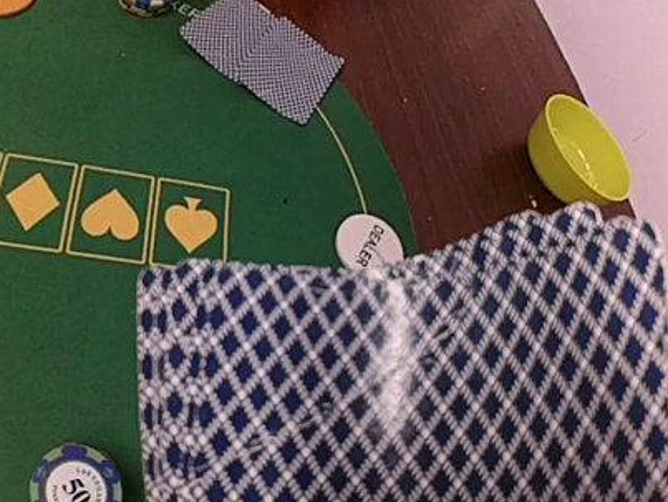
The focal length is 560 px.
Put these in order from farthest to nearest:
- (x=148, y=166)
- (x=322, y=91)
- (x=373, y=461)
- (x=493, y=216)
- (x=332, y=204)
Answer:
1. (x=493, y=216)
2. (x=322, y=91)
3. (x=332, y=204)
4. (x=148, y=166)
5. (x=373, y=461)

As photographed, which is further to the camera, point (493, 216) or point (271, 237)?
point (493, 216)

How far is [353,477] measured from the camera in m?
0.06

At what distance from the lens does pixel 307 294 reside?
0.237 feet

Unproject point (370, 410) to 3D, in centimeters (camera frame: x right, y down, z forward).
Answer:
(0.4, 1.9, 6.5)

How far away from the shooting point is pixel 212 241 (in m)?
0.31

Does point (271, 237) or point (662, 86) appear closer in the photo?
point (271, 237)

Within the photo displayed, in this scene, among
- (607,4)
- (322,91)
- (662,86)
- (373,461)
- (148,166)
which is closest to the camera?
(373,461)

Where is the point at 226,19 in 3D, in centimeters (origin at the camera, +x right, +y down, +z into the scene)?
(-8.1, -17.1, 38.9)

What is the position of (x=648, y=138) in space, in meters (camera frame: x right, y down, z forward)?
(0.351, -0.133, 0.558)

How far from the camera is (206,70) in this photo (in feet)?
1.20

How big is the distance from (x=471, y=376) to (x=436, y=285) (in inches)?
0.52

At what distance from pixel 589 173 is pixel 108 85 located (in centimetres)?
42.8

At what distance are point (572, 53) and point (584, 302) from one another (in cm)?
70.9

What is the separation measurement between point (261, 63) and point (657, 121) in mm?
444

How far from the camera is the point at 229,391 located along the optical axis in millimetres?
64

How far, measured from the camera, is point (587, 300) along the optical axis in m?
0.06

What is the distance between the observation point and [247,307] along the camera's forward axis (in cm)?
7.0

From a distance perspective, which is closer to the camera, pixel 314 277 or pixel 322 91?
pixel 314 277

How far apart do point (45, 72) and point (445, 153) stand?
300mm

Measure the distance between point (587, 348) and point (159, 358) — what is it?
1.99 inches

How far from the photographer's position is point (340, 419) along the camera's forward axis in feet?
0.21

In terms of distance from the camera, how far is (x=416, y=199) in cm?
40.1
